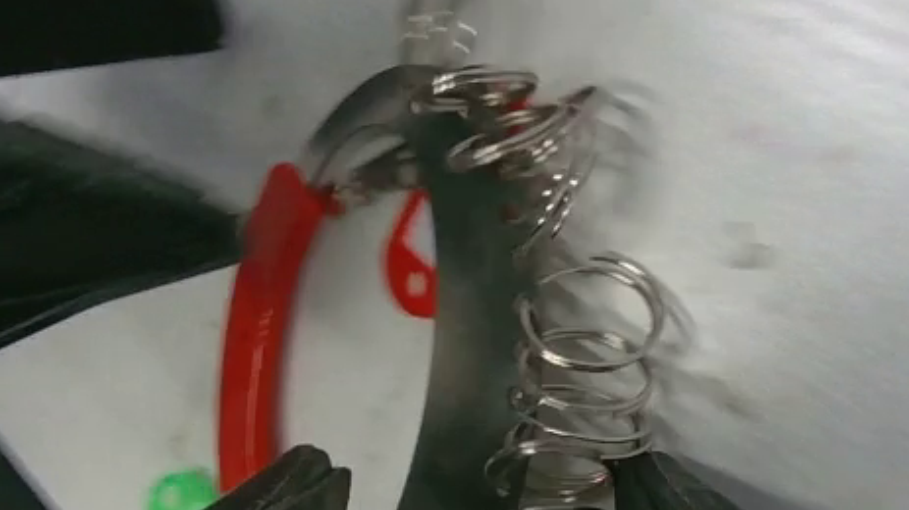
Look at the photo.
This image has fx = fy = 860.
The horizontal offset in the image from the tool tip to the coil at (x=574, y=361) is 17 mm right.
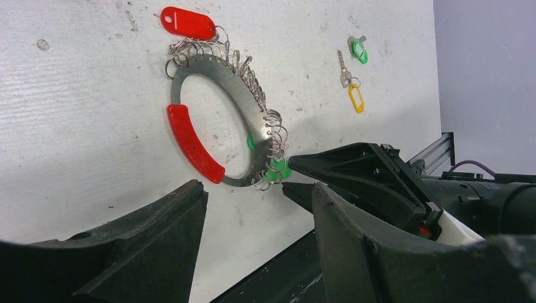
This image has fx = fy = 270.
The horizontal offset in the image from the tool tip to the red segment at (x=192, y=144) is 60 mm left.
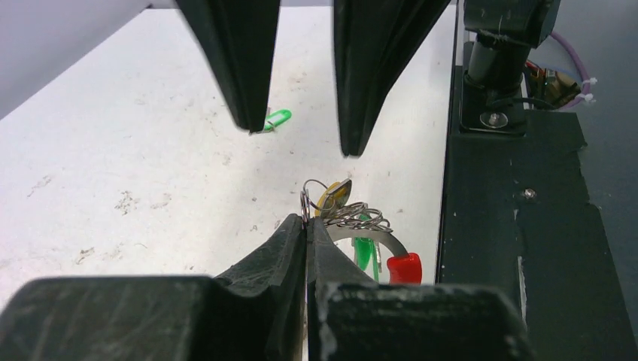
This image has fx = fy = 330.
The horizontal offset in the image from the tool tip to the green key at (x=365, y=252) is 31 mm right.
